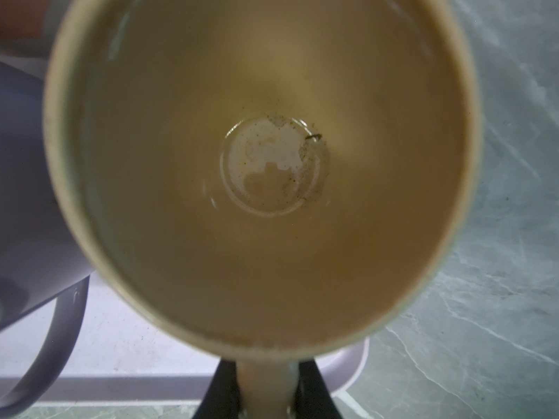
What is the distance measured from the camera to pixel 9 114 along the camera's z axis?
0.182ft

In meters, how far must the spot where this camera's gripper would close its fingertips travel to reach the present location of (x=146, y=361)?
0.103

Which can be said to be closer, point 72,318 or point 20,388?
point 20,388

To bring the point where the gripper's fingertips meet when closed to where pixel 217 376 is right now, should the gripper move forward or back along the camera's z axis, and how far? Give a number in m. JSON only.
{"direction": "back", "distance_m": 0.029}

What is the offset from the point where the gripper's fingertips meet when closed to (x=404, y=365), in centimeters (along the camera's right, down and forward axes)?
(8.8, 4.8, 6.8)

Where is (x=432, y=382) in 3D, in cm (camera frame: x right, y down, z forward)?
(10.2, 10.9, 16.7)

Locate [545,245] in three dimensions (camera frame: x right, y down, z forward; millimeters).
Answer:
(164, 21, 156)

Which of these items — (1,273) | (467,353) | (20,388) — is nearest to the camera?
(1,273)

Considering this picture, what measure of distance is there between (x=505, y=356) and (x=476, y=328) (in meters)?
0.029

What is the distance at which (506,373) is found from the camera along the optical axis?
16.9 cm

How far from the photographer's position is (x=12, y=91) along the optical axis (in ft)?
0.200

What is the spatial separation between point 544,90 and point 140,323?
0.270m

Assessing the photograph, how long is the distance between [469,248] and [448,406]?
105 millimetres

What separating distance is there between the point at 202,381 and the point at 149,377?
35 mm

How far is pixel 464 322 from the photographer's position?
6.33 inches

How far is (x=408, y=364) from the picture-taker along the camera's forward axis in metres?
0.163

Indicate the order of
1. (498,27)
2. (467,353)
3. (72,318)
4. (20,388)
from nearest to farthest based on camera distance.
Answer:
1. (20,388)
2. (72,318)
3. (498,27)
4. (467,353)

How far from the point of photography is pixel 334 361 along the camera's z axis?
0.506 feet

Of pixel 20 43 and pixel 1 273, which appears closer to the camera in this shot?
pixel 1 273

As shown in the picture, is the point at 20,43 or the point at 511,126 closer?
the point at 20,43

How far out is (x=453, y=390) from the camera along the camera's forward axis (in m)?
0.169

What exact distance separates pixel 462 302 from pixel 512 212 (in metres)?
0.060

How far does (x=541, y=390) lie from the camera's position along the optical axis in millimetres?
173

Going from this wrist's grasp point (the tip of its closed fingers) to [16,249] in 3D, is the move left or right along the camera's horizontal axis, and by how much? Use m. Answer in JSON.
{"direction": "left", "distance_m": 0.057}

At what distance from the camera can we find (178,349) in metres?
0.147

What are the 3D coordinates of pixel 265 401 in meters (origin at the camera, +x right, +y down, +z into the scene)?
(-0.004, 0.046, 0.062)

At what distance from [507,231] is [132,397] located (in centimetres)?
24.8
